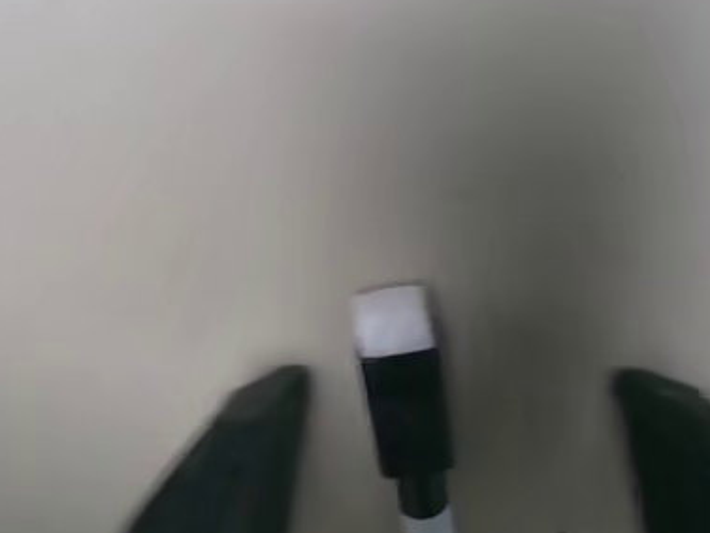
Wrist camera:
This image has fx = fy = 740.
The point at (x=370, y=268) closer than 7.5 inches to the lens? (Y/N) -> Y
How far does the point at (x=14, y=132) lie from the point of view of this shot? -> 4.5 inches
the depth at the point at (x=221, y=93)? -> 4.4 inches
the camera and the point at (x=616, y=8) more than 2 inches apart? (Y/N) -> Y
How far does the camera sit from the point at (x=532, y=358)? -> 5.1 inches
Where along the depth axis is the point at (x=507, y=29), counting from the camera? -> 4.3 inches
